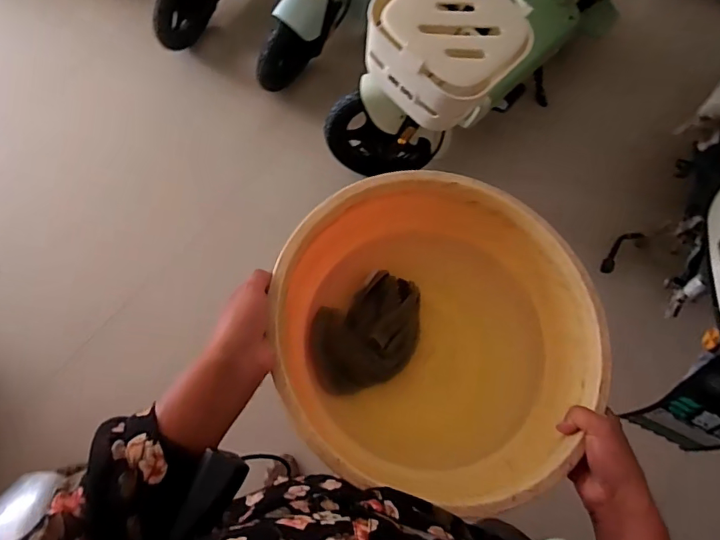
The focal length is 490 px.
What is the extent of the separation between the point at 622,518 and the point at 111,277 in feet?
6.059

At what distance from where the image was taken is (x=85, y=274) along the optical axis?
183.5 centimetres

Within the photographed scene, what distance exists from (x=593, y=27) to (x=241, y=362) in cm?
211.5

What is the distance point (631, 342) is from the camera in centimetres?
158.6

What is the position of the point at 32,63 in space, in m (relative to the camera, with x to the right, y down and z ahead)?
(-1.375, -0.866, 2.063)

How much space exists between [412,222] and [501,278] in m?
0.140

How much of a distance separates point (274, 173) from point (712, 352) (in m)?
1.508

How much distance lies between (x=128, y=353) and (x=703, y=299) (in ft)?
6.121

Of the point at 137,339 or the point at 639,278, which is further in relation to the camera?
the point at 137,339

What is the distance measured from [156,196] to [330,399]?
1.647 m

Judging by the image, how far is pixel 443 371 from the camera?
2.137 ft

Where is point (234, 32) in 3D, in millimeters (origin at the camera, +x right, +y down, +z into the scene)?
(-528, -998, 2064)

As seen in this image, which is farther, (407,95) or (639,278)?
(639,278)

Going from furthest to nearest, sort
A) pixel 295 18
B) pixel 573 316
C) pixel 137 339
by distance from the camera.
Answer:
pixel 137 339, pixel 295 18, pixel 573 316

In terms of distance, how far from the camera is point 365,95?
143.9 centimetres

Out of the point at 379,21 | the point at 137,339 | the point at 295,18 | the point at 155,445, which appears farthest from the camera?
the point at 137,339

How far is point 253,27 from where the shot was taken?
201.5cm

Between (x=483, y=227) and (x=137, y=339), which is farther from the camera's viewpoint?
(x=137, y=339)

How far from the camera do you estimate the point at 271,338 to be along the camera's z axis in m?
0.488

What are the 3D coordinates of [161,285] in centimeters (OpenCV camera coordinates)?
(-75.1, 5.7, 185.4)

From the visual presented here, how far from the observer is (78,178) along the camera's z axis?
194.3cm

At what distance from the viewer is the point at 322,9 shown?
1.604 m

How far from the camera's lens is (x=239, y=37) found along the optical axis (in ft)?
6.743
